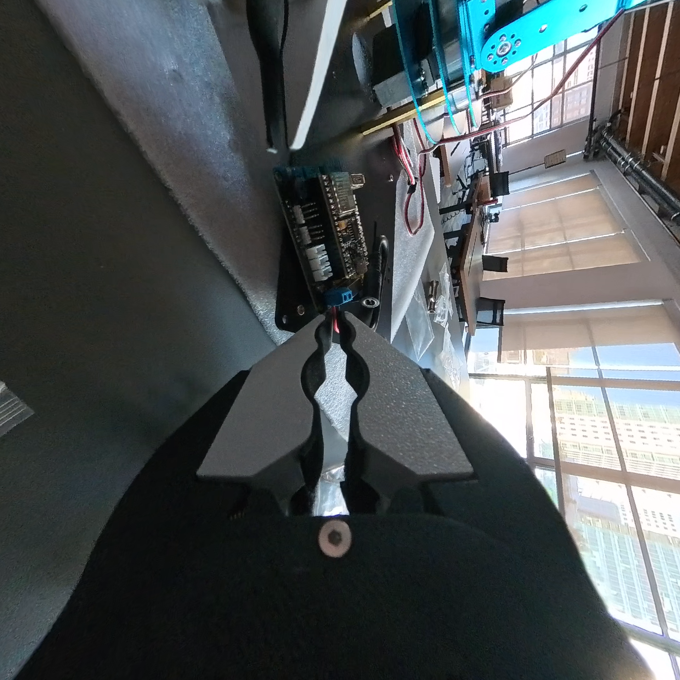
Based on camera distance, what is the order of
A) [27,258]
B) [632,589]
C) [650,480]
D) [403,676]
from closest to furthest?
[403,676] → [27,258] → [632,589] → [650,480]

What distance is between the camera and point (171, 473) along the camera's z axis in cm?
6.5

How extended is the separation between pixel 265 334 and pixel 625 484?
159.18 inches

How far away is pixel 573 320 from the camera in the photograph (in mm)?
4236

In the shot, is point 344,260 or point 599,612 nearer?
point 599,612

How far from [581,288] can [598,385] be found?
5.667ft

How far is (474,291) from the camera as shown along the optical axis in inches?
114.68

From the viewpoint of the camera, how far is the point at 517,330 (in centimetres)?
451.6

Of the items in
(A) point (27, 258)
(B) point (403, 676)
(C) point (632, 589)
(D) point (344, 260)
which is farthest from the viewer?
(C) point (632, 589)

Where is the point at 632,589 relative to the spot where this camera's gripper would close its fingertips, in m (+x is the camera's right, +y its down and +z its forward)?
(2.301, 1.978, 2.093)

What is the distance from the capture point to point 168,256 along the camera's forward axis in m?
0.098

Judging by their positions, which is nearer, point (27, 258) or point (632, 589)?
point (27, 258)

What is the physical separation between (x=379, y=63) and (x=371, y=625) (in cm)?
27.1

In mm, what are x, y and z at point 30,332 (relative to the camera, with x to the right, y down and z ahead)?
(-76, -2, 70)

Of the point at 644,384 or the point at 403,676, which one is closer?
the point at 403,676

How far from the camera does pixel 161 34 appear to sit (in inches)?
3.75

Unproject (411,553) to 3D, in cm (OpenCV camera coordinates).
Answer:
(1.2, 3.6, 4.8)

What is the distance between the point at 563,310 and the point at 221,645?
5.570m

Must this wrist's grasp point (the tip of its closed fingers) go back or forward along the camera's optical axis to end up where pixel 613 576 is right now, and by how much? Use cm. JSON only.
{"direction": "forward", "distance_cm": 218.1}

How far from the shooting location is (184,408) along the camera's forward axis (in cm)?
10.1

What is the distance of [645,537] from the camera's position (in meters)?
2.429

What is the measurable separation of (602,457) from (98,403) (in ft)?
13.771

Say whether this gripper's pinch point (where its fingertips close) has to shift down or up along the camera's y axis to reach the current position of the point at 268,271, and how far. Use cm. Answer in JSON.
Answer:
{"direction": "up", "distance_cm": 1.9}

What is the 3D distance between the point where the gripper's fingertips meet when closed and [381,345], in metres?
0.051

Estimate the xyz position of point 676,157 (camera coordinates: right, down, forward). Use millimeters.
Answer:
(4837, -2626, 4104)

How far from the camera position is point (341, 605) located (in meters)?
0.043

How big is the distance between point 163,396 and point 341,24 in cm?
24.5
